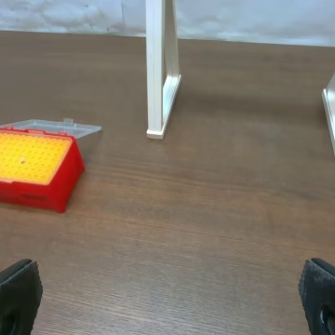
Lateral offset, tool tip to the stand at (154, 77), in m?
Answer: 0.027 metres to the left
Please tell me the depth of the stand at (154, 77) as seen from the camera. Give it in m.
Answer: ~0.423 metres
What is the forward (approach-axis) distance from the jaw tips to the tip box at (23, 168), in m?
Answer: ~0.254 metres
